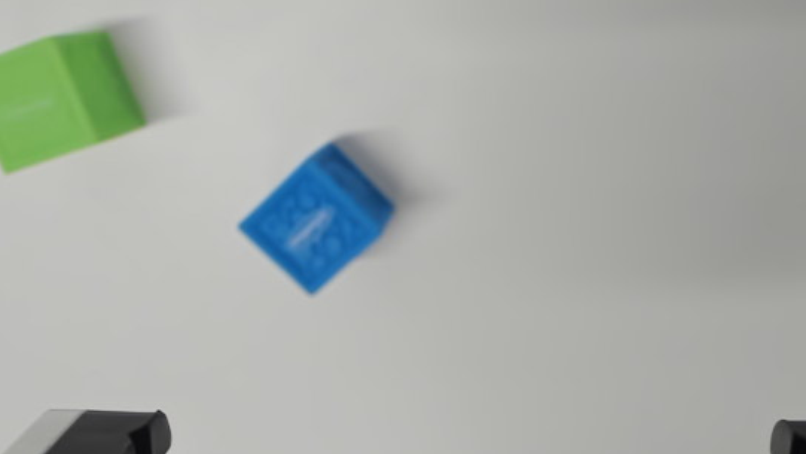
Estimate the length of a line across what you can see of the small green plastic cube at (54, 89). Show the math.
Physical size: about 5.4 cm
Edge pixels: (37, 40), (75, 150)
Size in the image = sqrt((75 - 37)^2 + (150 - 40)^2) = 116 px
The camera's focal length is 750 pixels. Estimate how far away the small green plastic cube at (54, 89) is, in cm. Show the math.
Depth = focal length * physical size / size in the image = 750 * 5.4 / 116 = 34.9 cm
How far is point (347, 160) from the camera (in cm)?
42.4
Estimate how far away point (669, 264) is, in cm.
43.8
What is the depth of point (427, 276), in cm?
44.4
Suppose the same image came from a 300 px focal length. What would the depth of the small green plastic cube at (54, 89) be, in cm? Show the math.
Depth = focal length * physical size / size in the image = 300 * 5.4 / 116 = 14.0 cm
